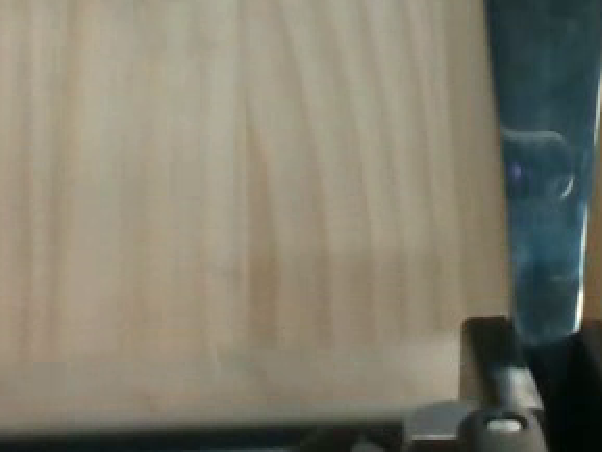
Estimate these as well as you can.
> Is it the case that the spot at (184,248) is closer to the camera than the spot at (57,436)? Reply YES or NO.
NO.
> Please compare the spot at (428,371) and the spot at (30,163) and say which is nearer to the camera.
The spot at (428,371).
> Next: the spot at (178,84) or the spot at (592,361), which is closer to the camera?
The spot at (592,361).
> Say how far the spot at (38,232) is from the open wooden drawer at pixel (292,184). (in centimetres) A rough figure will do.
About 8 centimeters.
